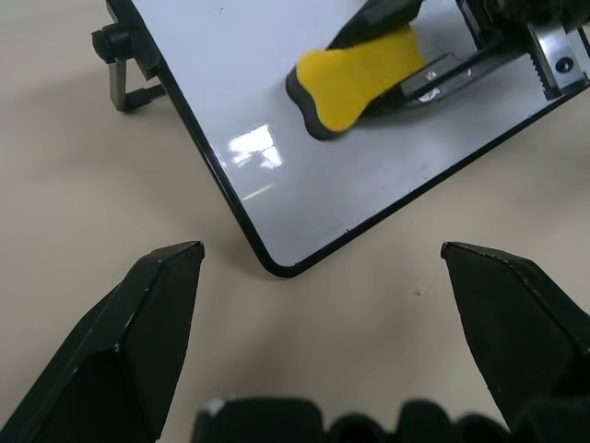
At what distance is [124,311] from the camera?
64 millimetres

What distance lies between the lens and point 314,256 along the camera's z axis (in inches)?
6.42

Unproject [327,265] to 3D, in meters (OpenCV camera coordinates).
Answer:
(0.015, 0.019, 0.167)

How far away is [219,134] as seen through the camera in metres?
0.152

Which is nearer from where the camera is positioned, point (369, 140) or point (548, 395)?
point (548, 395)

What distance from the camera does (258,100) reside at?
159mm

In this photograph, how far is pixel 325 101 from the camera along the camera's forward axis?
157 millimetres

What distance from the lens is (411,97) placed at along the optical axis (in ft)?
0.528

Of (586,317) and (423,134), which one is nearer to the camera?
(586,317)

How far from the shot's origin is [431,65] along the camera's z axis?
162 millimetres

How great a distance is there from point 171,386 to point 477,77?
176 millimetres

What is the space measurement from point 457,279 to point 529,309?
0.093ft

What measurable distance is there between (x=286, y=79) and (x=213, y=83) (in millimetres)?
33

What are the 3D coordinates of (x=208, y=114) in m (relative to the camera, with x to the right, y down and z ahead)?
(-0.036, -0.045, 0.151)

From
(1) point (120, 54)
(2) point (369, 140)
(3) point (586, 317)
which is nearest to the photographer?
(3) point (586, 317)

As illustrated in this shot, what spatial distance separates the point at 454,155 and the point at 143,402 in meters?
0.186

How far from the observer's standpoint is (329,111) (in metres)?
0.158

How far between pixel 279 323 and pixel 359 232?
5.7 cm

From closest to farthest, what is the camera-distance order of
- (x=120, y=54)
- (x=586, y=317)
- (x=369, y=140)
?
(x=586, y=317)
(x=120, y=54)
(x=369, y=140)

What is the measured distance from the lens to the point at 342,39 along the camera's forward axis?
0.527 ft

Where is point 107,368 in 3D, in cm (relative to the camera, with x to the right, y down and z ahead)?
(-3.1, 2.4, 5.9)

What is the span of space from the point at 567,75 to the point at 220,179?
0.500ft

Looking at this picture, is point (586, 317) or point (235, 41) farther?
point (235, 41)
